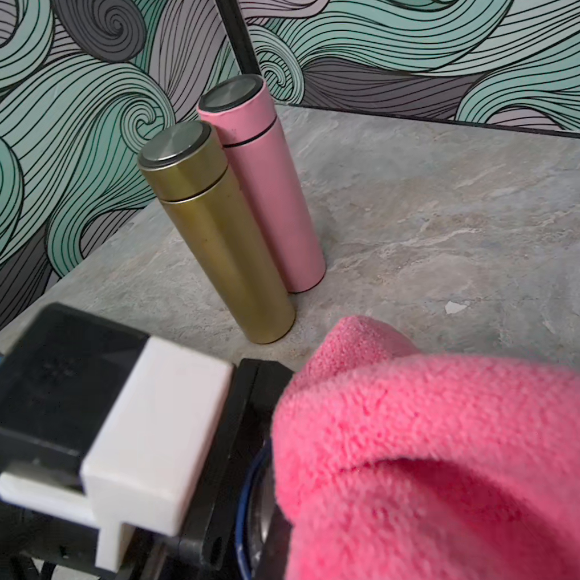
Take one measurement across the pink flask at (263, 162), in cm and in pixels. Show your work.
Actual span ≈ 22.4 cm
Endpoints: (223, 82), (321, 278)
Apparent span = √((321 - 223)² + (278 - 82)²) = 219 px
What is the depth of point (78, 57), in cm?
60.9
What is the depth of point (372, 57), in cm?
67.4
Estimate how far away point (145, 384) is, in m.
0.079
